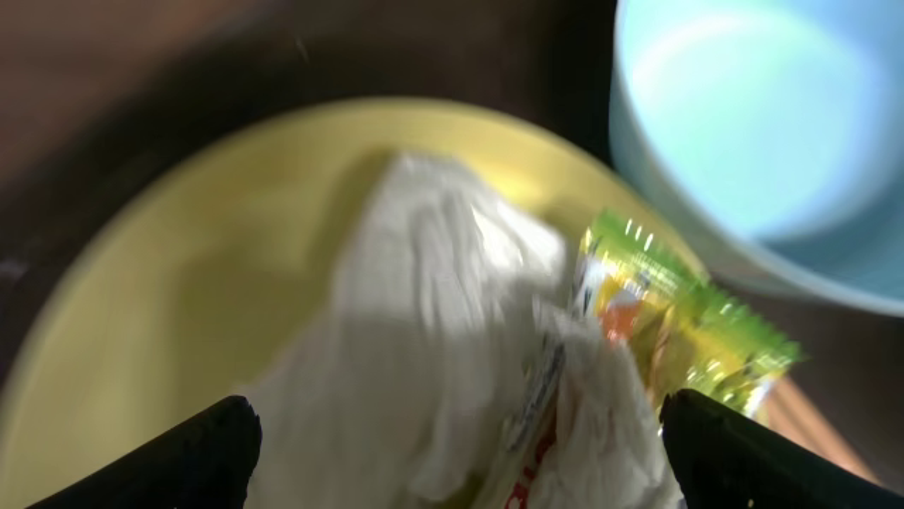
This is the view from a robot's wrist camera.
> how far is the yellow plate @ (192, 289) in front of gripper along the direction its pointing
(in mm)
Looks like 45 mm.
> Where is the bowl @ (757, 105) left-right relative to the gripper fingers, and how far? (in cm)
10.0 cm to the right or so.
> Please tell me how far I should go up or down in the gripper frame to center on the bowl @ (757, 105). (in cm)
Move 5.1 cm up.
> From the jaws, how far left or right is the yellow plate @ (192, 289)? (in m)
0.077 m to the left, approximately.
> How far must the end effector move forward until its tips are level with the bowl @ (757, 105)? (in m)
Roughly 0.085 m ahead of the tips.
